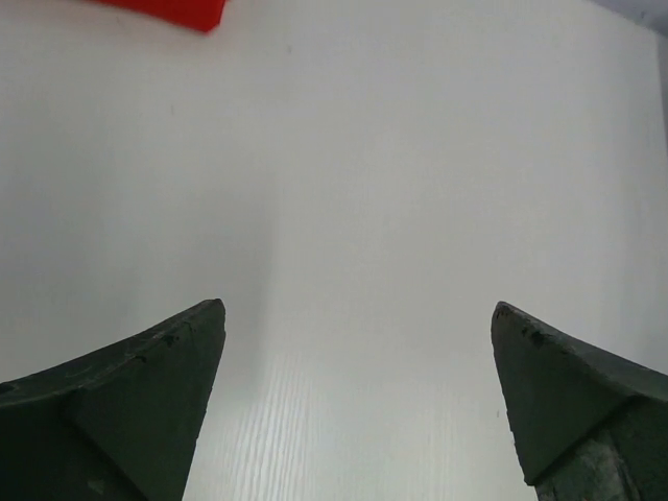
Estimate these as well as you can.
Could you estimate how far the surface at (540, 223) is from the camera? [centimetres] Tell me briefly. 43.8 cm or so.
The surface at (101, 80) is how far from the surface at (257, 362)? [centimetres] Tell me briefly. ~23.5 cm
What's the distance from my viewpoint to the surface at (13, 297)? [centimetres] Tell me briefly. I'd say 29.0 cm.
